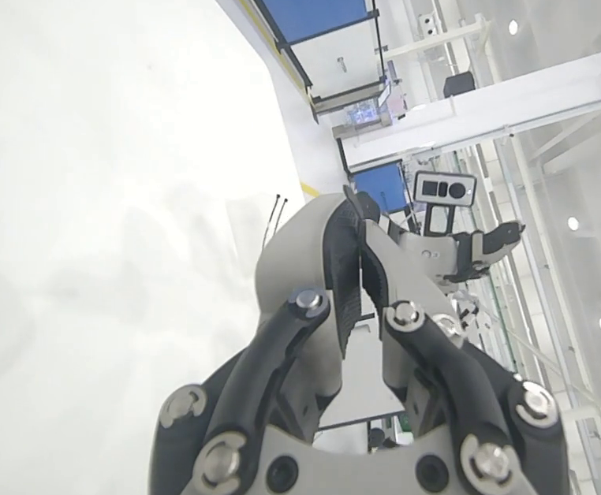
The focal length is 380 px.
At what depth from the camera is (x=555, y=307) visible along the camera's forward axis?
14.996 ft

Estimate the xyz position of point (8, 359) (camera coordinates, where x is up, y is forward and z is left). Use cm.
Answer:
(-5.2, 19.3, 13.7)

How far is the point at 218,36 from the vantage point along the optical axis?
538 mm

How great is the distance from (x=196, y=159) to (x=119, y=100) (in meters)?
0.110

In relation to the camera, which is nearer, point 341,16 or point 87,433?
point 87,433

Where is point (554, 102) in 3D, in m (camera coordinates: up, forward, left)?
(1.211, 2.663, -2.119)

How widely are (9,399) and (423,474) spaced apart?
202mm

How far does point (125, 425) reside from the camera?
247 millimetres

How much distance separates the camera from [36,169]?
9.00 inches

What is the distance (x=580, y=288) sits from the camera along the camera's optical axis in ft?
13.389

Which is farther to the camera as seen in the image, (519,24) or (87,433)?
(519,24)

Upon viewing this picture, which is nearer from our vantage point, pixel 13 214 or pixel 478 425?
pixel 478 425

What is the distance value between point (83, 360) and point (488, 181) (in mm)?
5529

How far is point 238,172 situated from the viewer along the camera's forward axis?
0.510 m

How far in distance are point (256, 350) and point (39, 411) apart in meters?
0.175

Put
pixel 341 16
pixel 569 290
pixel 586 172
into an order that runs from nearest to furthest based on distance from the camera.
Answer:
pixel 341 16
pixel 586 172
pixel 569 290

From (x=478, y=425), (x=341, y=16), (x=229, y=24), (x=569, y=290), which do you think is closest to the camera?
(x=478, y=425)

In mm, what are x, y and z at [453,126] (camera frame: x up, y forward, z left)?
(1119, 3105, -1412)

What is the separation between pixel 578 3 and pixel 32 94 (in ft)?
14.496

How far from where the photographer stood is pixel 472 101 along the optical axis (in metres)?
2.992

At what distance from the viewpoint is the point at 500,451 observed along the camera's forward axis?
0.059 m

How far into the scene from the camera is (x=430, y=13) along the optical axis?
4290 mm

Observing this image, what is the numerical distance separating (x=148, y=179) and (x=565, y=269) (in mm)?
5353
